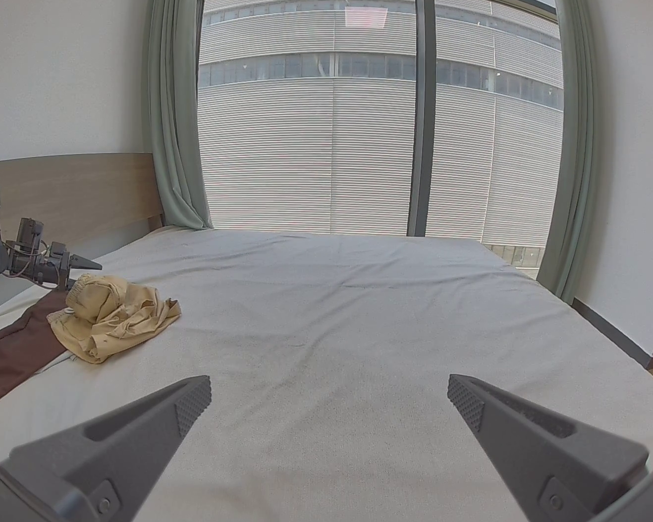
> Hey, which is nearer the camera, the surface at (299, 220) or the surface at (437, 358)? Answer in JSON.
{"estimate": "surface at (437, 358)"}
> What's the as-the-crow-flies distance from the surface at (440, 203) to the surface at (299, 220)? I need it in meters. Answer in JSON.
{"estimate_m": 0.85}
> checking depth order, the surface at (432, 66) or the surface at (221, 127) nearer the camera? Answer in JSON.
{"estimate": "surface at (432, 66)"}
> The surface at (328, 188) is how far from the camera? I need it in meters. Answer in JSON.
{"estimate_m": 1.50}
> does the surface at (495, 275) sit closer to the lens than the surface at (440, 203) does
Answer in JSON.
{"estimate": true}
